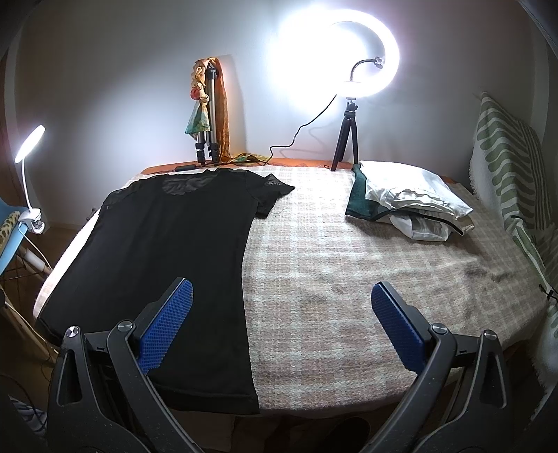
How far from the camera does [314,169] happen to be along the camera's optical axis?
1.971ft

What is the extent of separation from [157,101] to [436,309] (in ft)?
2.945

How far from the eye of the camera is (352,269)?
308 mm

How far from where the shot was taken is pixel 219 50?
18.17 inches

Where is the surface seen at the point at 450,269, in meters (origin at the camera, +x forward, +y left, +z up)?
(0.291, -0.309, -0.080)

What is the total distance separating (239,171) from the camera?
57.2cm

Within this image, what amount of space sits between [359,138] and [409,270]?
1.614 ft

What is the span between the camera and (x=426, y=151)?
0.620 meters

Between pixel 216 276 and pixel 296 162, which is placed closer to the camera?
pixel 216 276

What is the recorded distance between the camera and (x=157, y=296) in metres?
0.258

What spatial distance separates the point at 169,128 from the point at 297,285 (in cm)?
66.3

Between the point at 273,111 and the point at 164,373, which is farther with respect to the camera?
the point at 273,111

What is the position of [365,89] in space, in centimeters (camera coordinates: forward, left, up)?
(45.6, -23.3, 36.6)

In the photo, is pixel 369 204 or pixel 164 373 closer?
pixel 164 373

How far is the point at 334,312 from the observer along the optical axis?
0.826ft

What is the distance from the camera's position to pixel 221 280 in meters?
0.287

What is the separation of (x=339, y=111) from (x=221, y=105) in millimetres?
353

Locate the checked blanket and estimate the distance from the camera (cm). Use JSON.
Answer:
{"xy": [349, 279], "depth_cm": 29.3}
